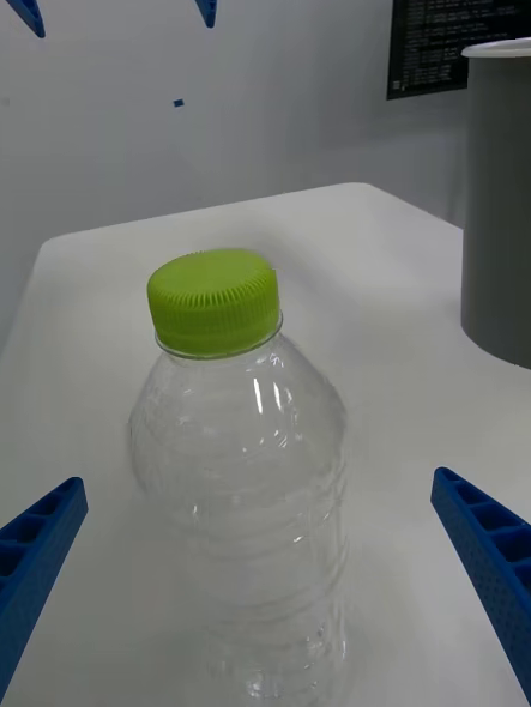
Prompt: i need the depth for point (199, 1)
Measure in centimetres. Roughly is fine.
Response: 32 centimetres

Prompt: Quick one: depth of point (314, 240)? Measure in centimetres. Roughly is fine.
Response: 68 centimetres

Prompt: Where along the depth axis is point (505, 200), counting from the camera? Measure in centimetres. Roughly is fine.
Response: 34 centimetres

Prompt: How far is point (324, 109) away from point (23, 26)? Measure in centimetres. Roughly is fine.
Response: 95 centimetres

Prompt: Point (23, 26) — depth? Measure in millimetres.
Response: 1259 millimetres

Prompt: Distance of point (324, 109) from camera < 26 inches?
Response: no

